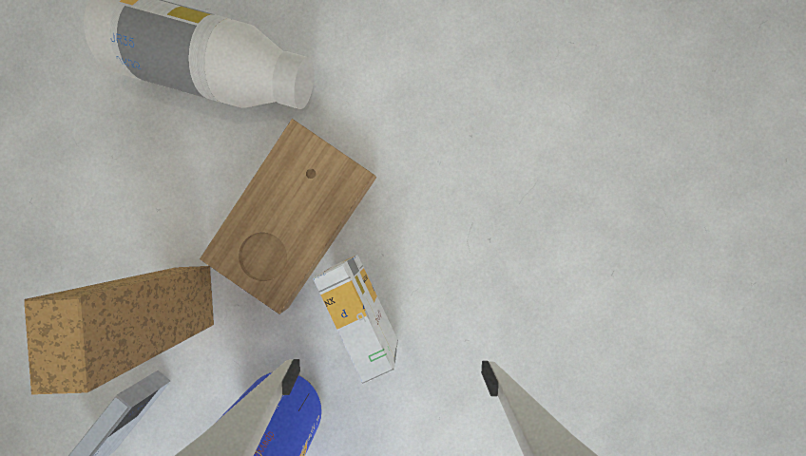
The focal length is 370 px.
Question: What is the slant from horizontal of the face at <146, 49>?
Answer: 27 degrees.

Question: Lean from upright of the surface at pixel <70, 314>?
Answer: 90 degrees.

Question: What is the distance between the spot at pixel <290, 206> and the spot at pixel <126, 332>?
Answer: 103 millimeters.

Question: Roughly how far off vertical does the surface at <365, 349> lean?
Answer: 90 degrees.

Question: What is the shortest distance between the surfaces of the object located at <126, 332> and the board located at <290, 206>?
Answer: 6 millimeters.

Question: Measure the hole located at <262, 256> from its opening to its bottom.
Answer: 4 millimeters.

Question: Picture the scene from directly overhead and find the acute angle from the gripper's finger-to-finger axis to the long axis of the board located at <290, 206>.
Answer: 57 degrees.

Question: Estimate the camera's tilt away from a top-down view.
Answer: 3 degrees.

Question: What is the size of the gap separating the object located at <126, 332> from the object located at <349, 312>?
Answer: 83 millimeters.

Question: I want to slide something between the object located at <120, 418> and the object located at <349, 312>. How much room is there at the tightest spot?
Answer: 135 millimeters.

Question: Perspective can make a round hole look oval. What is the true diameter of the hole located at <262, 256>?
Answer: 31 millimeters.

